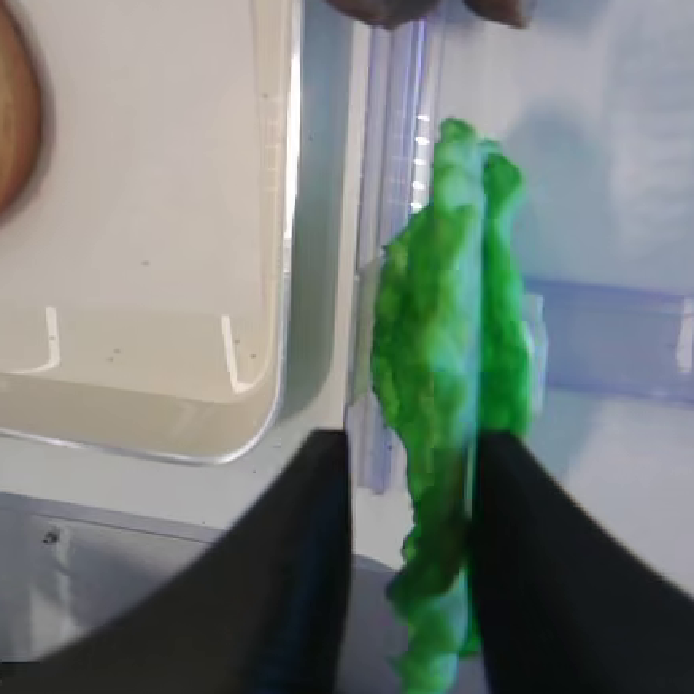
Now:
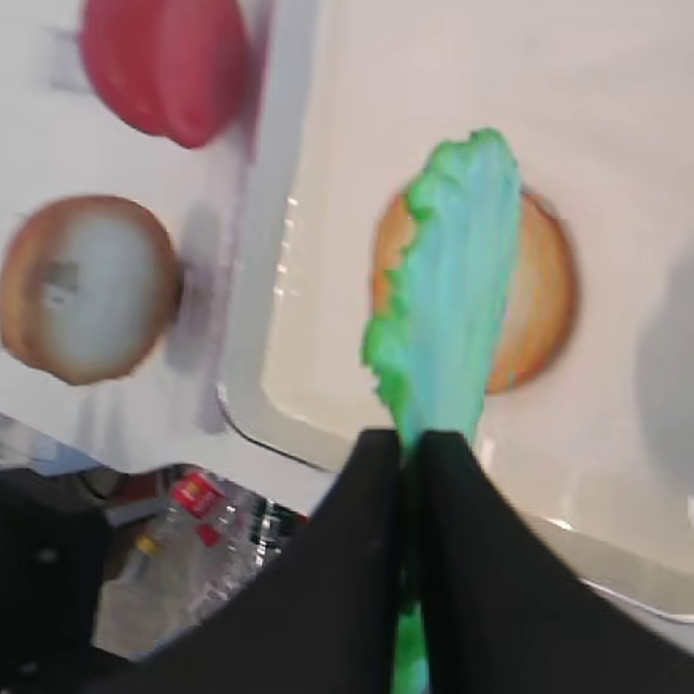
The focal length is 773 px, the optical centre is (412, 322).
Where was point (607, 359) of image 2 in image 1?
[87, 170]
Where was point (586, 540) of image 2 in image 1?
[118, 397]
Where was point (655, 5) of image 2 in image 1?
out of view
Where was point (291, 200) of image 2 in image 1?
out of view
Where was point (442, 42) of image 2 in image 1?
out of view
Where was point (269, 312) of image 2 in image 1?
out of view
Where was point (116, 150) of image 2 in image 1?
out of view
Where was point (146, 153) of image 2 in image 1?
out of view
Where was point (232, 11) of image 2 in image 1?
out of view
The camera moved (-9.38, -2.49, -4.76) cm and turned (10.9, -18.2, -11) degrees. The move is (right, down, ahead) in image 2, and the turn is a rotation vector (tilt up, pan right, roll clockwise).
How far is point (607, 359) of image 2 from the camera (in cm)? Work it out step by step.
Match in image 1: (87, 170)
Lens distortion: small
Without the rotation = (87, 170) rotated by (-10.9, 18.2, 11) degrees = (371, 293)
Shift in x = 371 - 607 = -236 px
Pixels from centre = 371 - 412 = -41 px
Depth = (focal length * move right - pixels from centre * move ahead) / shift = (773 * (-9.38) - (-41) * (-4.76)) / (-236) = (-7250.74 - 195.16) / (-236) = -7445.9 / (-236) = 31.6 cm
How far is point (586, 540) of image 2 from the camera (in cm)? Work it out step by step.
Match in image 1: (118, 397)
Lens distortion: small
Without the rotation = (118, 397) rotated by (-10.9, 18.2, 11) degrees = (349, 507)
Shift in x = 349 - 586 = -237 px
Pixels from centre = 349 - 412 = -63 px
Depth = (focal length * move right - pixels from centre * move ahead) / shift = (773 * (-9.38) - (-63) * (-4.76)) / (-237) = (-7250.74 - 299.88) / (-237) = -7550.62 / (-237) = 31.9 cm
